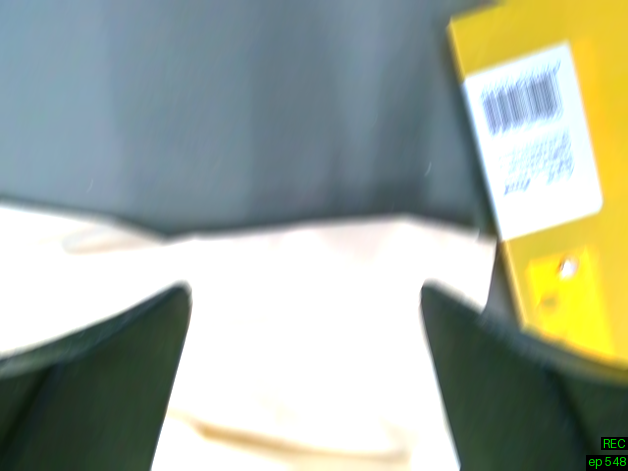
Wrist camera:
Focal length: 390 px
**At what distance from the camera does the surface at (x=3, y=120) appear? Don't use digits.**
twenty centimetres

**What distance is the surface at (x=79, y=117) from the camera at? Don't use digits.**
twenty centimetres

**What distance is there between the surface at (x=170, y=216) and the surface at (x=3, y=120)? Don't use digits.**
ten centimetres

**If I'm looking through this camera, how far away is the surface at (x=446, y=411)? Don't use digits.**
twelve centimetres

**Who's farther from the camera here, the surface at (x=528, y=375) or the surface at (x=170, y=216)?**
the surface at (x=170, y=216)

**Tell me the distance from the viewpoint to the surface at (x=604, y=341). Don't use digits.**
eighteen centimetres

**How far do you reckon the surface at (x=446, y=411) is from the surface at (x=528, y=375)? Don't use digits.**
five centimetres

